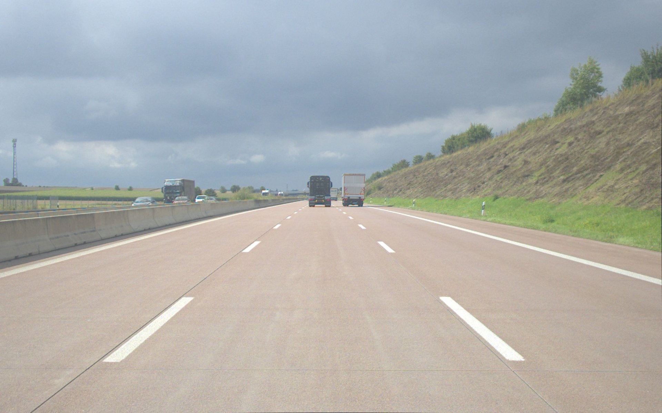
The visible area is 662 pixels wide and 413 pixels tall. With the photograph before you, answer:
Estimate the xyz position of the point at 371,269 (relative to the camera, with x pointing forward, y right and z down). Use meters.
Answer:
(22.10, 0.79, 1.26)

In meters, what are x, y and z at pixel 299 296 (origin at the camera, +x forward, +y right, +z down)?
(16.72, -0.42, 1.32)

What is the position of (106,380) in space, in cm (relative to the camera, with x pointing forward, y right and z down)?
(935, -176, 141)

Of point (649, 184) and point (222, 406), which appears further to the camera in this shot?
point (649, 184)

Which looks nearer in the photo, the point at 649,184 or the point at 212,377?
the point at 212,377

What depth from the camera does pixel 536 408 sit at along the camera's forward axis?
8.21m

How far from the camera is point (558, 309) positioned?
15053 millimetres

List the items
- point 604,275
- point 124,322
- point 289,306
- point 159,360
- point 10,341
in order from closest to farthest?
point 159,360
point 10,341
point 124,322
point 289,306
point 604,275

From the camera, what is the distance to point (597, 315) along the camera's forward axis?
1441 cm

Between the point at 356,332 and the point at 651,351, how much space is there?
3.07 metres

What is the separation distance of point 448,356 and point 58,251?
18.2 meters

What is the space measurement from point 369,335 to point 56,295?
20.2 feet

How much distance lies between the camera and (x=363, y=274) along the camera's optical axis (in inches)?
828

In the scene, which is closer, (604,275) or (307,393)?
(307,393)

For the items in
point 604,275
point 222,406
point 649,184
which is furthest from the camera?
point 649,184

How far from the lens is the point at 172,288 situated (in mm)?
17798

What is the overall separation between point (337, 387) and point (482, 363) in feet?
5.90

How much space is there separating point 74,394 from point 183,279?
10824 mm

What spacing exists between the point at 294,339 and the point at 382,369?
1.95m

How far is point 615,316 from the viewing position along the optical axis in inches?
567

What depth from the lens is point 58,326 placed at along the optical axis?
42.6ft

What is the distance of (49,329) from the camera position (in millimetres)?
12728

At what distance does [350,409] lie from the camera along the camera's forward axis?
8.18m
